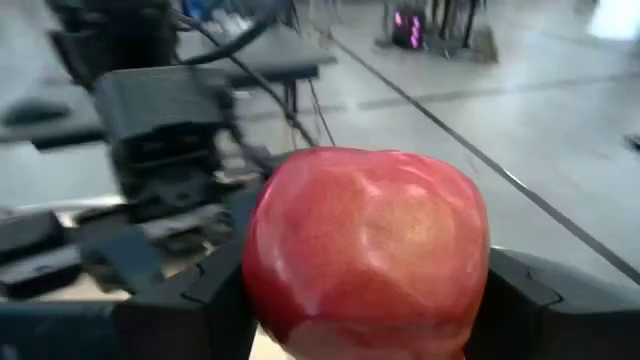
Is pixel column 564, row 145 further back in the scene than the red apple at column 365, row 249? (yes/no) Yes.
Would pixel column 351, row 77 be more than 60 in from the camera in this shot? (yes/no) Yes.
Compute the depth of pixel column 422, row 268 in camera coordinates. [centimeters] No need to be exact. It's 6 cm away.
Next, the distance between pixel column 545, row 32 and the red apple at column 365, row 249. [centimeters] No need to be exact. Just about 569 cm.
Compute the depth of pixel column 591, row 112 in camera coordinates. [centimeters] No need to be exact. Approximately 262 cm.
